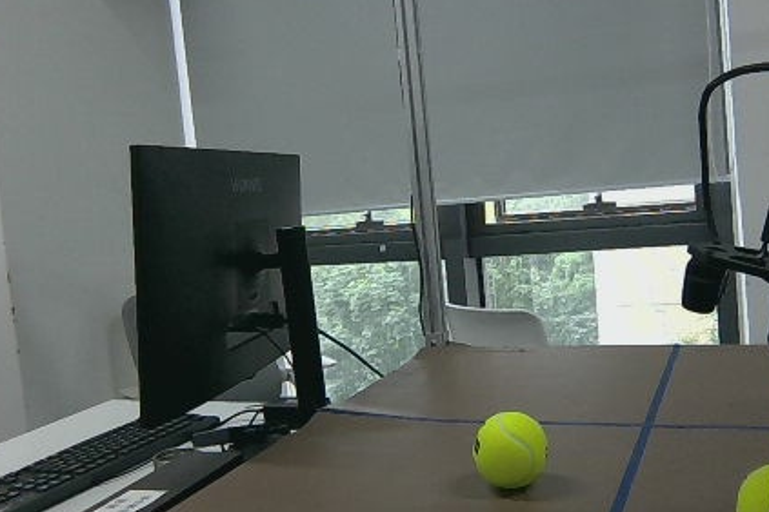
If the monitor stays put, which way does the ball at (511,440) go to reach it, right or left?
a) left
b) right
a)
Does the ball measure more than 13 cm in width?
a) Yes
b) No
b)
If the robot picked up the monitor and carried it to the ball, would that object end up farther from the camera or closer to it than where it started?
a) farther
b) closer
b)
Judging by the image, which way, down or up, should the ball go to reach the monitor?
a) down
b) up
b)
